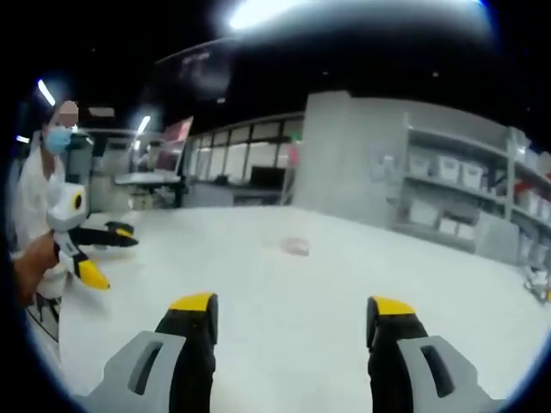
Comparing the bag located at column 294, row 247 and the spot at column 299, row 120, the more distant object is the spot at column 299, row 120.
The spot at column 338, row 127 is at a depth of 2.54 meters.
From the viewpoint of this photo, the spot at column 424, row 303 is 0.24 meters away.
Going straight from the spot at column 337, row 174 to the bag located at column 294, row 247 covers 2.39 meters.
